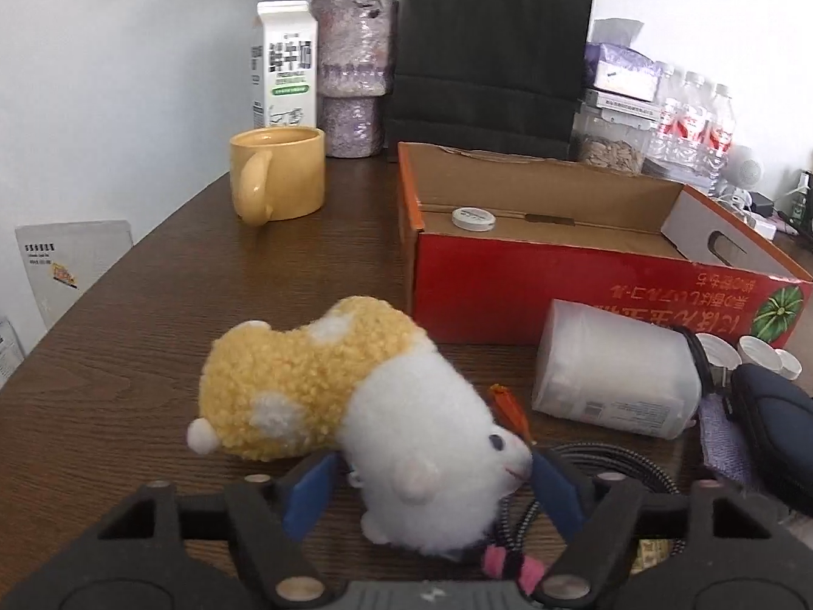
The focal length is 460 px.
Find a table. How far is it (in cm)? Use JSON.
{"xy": [133, 377], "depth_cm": 22.0}
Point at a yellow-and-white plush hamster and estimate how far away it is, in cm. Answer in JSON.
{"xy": [347, 400], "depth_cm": 15.2}
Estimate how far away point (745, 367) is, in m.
0.238
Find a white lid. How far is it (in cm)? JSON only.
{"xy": [473, 219], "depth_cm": 41.2}
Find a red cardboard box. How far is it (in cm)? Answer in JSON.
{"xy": [590, 278], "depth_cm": 24.6}
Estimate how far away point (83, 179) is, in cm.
69.3
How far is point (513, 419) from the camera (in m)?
0.215
